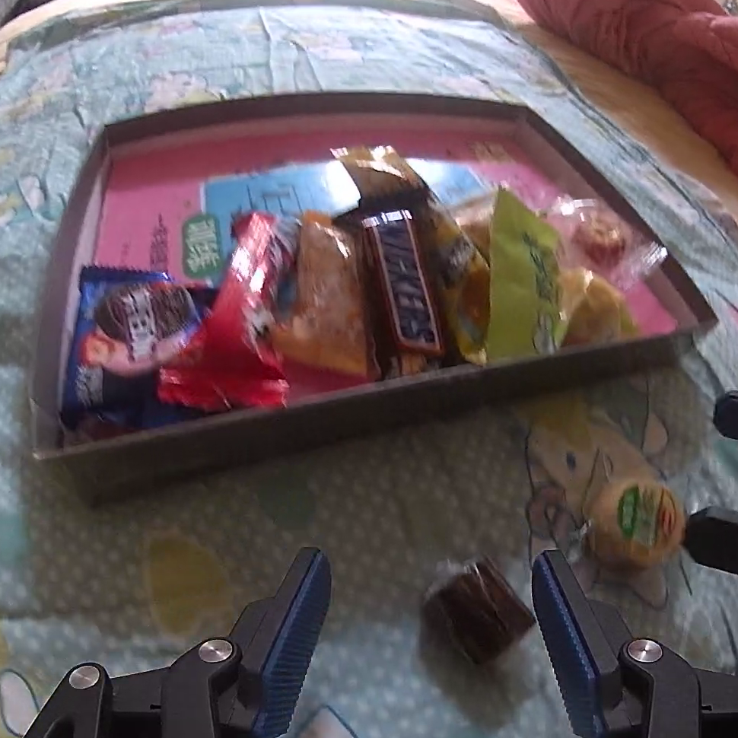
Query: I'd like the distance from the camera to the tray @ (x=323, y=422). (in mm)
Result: 144 mm
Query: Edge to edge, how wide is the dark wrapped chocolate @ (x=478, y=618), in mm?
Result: 24 mm
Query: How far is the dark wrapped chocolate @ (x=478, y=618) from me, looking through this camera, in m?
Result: 0.135 m
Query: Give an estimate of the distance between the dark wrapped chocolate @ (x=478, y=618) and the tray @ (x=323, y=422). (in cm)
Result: 7.7 cm
